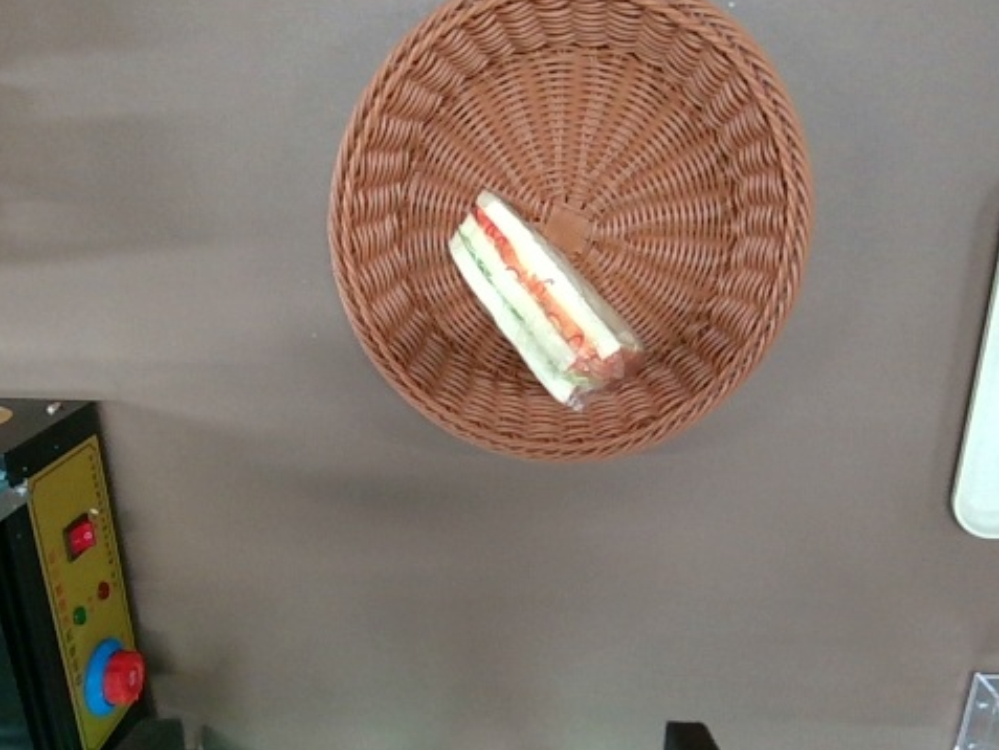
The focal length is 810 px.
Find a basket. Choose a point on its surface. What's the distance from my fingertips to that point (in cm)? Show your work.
Where the fingertips would meet: at (431, 734), depth ≈ 16.3 cm
Basket: at (585, 91), depth ≈ 50.6 cm
Forward = object depth - fingertip depth = 50.6 - 16.3 = 34.3 cm
Right of the fingertips ≈ 7.1 cm
Down from the fingertips ≈ -29.1 cm
Total distance = √(forward² + right² + down²) = √(34.3² + 7.1² + (-29.1)²) = 45.5 cm
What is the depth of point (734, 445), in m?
0.600
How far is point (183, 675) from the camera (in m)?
0.704
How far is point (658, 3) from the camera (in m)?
0.445
